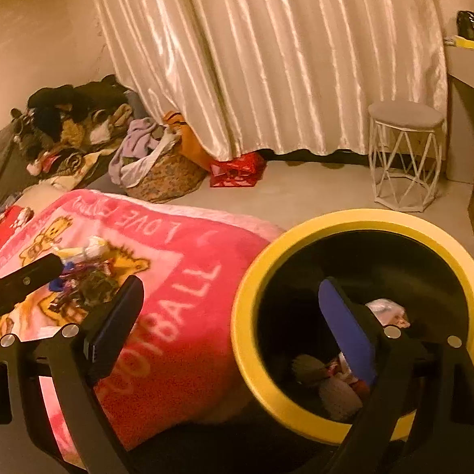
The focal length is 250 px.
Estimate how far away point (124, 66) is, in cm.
155.0
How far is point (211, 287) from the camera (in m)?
0.295
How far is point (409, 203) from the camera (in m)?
0.943
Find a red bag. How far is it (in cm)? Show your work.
Location: (241, 172)
Edge pixels: (211, 170), (264, 169)
Apparent size = √((264 - 211)² + (170 - 169)²) = 53 px
Real size ≈ 34.0 cm
Depth = focal length · real size / apparent size = 250 · 34.0 / 53 = 160.4 cm
